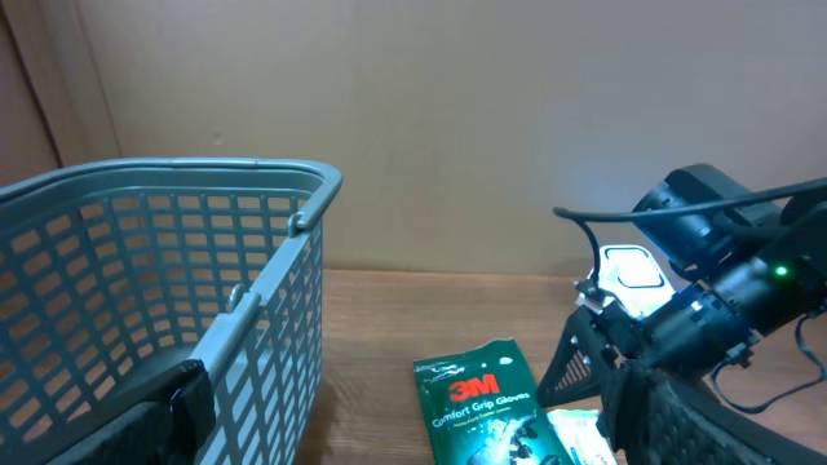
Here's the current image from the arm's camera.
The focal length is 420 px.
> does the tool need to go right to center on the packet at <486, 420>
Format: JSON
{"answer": true}
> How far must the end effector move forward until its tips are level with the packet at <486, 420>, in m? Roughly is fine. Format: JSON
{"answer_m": 0.24}
